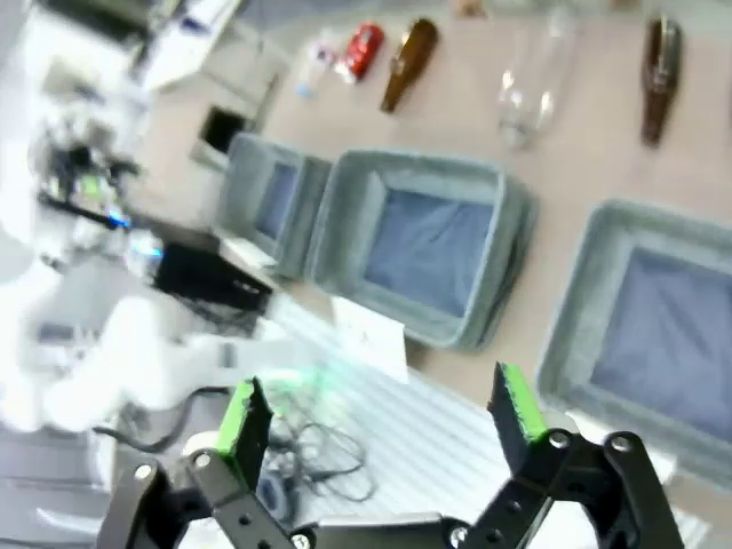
Question: Which one is more in the foreground, pixel (559, 40) or pixel (485, 415)? Use a full sentence.
Answer: Out of pixel (559, 40) and pixel (485, 415), closest to the camera is pixel (559, 40).

Question: What's the depth of pixel (297, 311) in this frame? Give it in mm. A rough figure will do. Use a full sentence.
Answer: The camera is separated from pixel (297, 311) by 1004mm.

Question: Compared with pixel (574, 26), is pixel (203, 64) closer to the camera?
Answer: nope

Question: What is the distance between the camera and pixel (118, 64)? Give it in mm. A rough figure will do. Use a full sentence.
Answer: Pixel (118, 64) has a depth from the camera of 4503mm.

Question: the depth at pixel (605, 477)? Give it in mm. A rough figure will do. Use a full sentence.
Answer: The estimated depth of pixel (605, 477) from the camera is 86mm.

